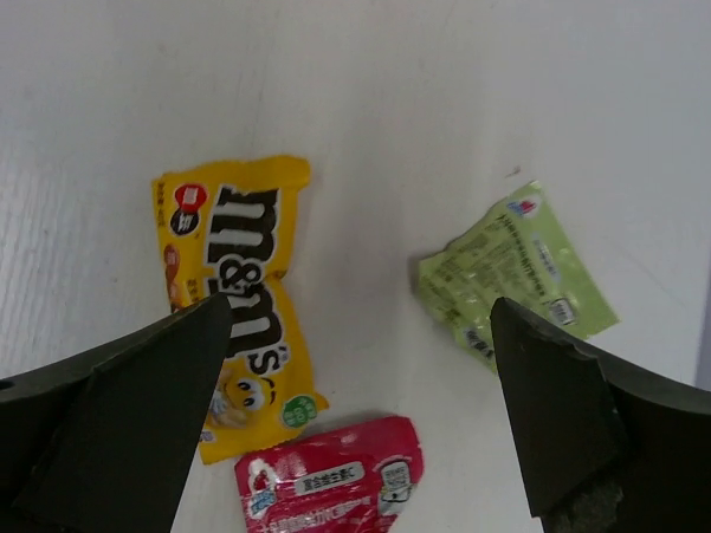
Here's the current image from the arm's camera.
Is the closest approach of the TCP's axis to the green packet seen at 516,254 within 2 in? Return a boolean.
False
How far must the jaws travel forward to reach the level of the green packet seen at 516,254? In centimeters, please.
7.3 cm
